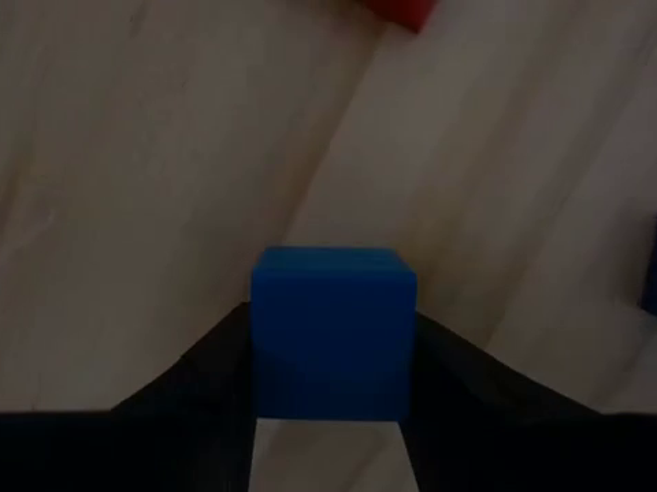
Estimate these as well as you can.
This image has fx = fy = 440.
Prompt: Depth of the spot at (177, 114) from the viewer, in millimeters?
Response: Its depth is about 106 millimeters.

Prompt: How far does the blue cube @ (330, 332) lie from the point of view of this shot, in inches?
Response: 3 inches or so.

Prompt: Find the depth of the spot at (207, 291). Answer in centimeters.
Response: Roughly 11 centimeters from the viewpoint.

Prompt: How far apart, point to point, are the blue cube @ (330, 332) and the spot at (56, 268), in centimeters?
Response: Straight line: 8 centimeters.

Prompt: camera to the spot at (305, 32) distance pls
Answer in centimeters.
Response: It's 10 centimeters away.

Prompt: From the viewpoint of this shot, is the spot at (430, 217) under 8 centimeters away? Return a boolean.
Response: False

